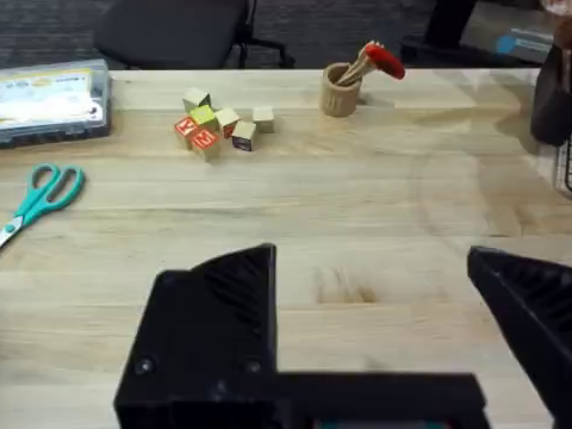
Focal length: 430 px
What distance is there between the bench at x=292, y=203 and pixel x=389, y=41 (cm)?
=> They're about 160.0 cm apart.
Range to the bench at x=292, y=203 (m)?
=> I'd say 0.609 m.
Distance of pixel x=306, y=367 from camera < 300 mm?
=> No.
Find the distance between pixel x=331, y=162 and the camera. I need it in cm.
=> Looks like 64.3 cm.
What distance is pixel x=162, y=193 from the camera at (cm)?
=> Roughly 61.3 cm from the viewpoint.
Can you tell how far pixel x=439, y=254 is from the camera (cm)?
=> The depth is 57.4 cm.
